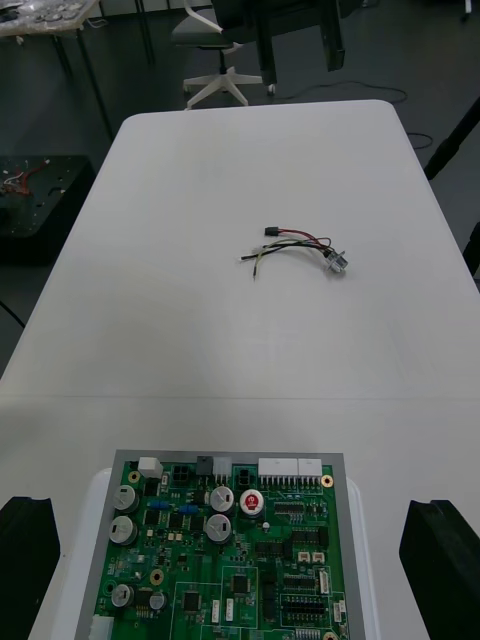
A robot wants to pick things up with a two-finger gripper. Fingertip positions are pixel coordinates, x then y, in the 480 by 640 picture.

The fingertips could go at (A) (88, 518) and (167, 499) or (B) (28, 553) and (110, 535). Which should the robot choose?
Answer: A

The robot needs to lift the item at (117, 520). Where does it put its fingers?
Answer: [[103, 518], [153, 515]]

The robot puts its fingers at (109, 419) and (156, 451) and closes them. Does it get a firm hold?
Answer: No

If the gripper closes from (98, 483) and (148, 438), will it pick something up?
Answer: No

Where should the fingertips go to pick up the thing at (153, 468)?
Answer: [[127, 495], [176, 446]]

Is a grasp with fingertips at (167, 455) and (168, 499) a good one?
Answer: No

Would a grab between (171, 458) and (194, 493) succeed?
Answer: No

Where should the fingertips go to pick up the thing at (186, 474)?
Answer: [[182, 440], [182, 513]]

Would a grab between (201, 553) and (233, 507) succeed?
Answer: No

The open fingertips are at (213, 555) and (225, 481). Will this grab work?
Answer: Yes

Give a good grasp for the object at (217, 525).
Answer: [[211, 480], [233, 557]]

